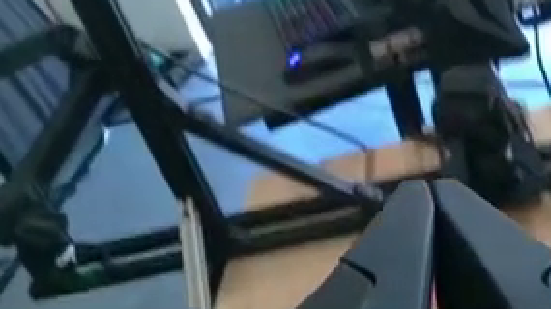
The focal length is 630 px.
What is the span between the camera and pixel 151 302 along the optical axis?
7.179 feet

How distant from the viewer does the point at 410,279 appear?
68 millimetres

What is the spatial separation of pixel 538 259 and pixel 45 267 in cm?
91.9

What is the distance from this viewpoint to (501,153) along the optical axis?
0.710 meters

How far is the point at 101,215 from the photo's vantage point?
112.33 inches

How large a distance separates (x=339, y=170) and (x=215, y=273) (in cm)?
22.9

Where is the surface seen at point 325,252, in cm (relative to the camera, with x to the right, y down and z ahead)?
(6.6, 12.0, 79.5)

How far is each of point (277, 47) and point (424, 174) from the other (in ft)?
1.613

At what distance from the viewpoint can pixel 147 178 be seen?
9.791 ft

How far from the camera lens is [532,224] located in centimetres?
69.4

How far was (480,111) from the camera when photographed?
66.9 centimetres

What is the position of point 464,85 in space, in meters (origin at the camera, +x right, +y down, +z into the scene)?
(0.213, -0.077, 0.679)

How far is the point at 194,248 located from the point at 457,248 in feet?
2.396

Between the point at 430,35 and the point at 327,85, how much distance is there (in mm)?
550

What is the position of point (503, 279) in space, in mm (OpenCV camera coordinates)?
(25, 14, 67)

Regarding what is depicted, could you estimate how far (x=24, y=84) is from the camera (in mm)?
3091

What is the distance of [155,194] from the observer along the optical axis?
2837 mm

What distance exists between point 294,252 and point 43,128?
0.388m
